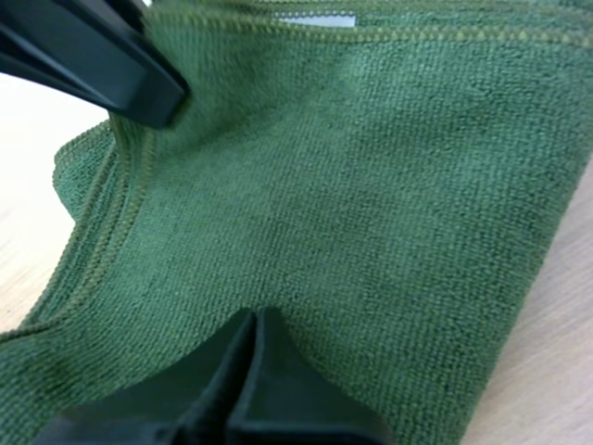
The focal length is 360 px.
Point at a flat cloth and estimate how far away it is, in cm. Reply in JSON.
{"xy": [371, 185], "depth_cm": 11.7}
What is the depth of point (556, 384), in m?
0.116
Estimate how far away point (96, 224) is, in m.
0.143
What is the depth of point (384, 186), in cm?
11.6
